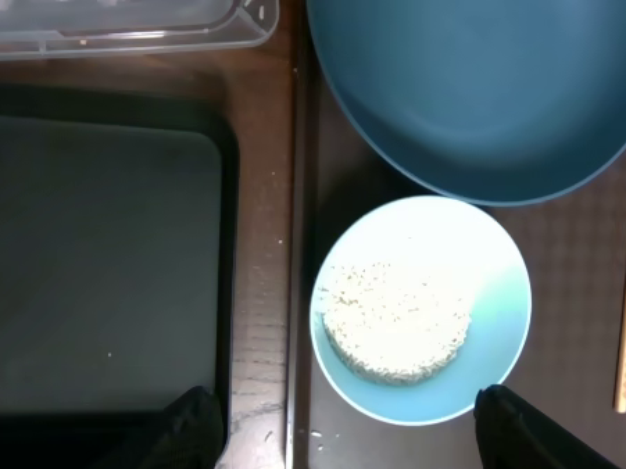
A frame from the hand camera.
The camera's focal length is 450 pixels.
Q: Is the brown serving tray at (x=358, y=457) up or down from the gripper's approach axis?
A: down
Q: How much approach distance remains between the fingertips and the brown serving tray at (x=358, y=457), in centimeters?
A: 12.5 cm
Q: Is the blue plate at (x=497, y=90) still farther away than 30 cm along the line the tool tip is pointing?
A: nope
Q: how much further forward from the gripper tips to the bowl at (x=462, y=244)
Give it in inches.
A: 6.3 in
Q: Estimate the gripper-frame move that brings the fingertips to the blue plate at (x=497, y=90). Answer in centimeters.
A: 9.3 cm right / 3.9 cm up / 21.7 cm forward
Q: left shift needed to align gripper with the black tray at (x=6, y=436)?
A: yep
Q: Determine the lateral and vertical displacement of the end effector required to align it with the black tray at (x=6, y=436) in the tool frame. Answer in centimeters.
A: 17.9 cm left / 12.1 cm down
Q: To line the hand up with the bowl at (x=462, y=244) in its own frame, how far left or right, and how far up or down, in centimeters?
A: 6.7 cm right / 3.7 cm down
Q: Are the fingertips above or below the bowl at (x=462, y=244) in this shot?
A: below
